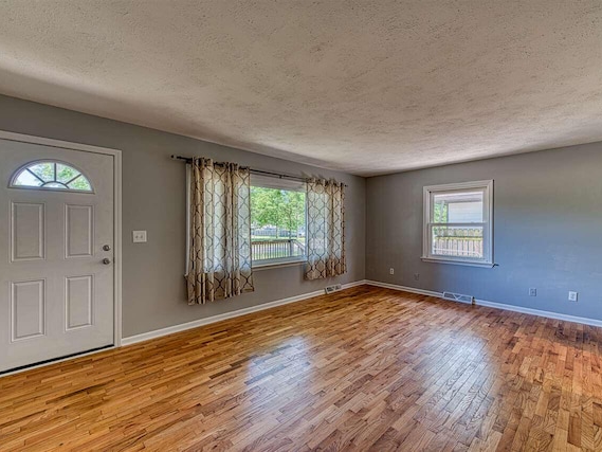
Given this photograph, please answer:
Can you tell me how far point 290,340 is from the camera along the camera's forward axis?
3157 millimetres

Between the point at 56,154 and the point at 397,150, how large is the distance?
3912mm

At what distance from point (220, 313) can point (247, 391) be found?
5.69 ft

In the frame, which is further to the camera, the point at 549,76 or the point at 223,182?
the point at 223,182

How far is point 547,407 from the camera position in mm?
1994

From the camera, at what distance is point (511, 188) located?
14.0ft

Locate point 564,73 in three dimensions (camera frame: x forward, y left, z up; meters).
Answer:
(1.97, -1.83, 1.06)

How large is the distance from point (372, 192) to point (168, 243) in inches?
165

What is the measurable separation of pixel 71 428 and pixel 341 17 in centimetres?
289

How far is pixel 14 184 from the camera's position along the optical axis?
2438mm

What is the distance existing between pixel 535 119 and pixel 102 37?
12.0 ft

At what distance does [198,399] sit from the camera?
208 centimetres

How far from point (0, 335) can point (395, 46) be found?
12.2 ft

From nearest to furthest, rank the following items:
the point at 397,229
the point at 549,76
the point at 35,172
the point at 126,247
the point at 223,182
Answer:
the point at 549,76, the point at 35,172, the point at 126,247, the point at 223,182, the point at 397,229

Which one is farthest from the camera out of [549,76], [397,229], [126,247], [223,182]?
[397,229]

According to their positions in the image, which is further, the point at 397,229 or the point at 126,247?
the point at 397,229

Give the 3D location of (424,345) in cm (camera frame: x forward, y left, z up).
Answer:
(302, -132, -127)

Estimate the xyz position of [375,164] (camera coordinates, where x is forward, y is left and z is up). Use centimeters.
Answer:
(491, -129, 106)

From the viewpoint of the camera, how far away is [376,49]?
172 centimetres

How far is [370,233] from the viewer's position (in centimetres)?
609

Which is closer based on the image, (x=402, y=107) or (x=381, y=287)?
(x=402, y=107)

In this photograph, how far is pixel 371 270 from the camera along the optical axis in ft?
20.0

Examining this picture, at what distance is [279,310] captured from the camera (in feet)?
13.9
